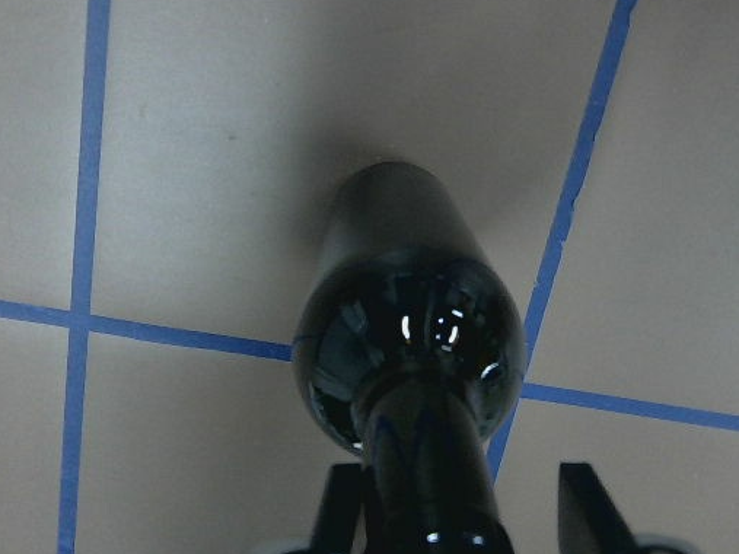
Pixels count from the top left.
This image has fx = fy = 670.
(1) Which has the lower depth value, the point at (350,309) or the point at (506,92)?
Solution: The point at (350,309)
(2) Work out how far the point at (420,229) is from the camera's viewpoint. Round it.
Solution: 22 centimetres
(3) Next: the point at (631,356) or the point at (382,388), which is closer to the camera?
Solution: The point at (382,388)
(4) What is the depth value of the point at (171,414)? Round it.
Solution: 39 centimetres
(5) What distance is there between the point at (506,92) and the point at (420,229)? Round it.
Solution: 14 centimetres
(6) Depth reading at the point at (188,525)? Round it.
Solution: 42 centimetres
